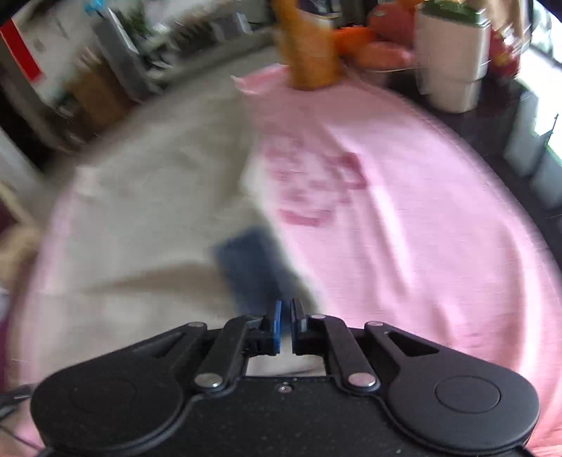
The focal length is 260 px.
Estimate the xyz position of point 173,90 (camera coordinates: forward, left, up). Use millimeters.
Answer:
(1803, 968, 1303)

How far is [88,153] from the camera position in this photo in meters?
1.881

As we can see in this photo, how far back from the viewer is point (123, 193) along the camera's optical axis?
36.4 cm

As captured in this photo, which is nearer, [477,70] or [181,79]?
[477,70]

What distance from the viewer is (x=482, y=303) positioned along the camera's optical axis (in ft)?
0.482

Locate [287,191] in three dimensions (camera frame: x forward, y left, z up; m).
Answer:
(0.254, 0.000, 0.051)

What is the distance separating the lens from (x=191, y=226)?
261 mm

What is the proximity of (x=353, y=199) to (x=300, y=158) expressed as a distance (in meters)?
0.085

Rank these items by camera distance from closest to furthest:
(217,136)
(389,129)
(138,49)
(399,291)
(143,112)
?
(399,291) < (389,129) < (217,136) < (138,49) < (143,112)

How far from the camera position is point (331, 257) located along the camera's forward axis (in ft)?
0.669

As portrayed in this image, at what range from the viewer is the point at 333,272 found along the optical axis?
197 millimetres

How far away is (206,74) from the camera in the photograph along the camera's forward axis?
172.7 cm

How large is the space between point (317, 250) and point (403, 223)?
0.074 meters

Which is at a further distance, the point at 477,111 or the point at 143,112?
the point at 143,112

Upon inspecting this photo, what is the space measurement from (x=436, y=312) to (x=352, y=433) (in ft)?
0.488

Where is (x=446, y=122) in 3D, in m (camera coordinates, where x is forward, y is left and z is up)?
(0.240, -0.185, 0.141)

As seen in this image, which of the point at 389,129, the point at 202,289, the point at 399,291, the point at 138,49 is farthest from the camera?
the point at 138,49

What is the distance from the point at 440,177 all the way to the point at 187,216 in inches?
10.28

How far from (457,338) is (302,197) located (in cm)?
17.9

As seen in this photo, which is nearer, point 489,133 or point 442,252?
point 442,252

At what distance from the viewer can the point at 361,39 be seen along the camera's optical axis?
0.982 feet

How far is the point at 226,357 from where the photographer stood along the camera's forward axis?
0.220ft

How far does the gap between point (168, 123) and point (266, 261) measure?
0.407m
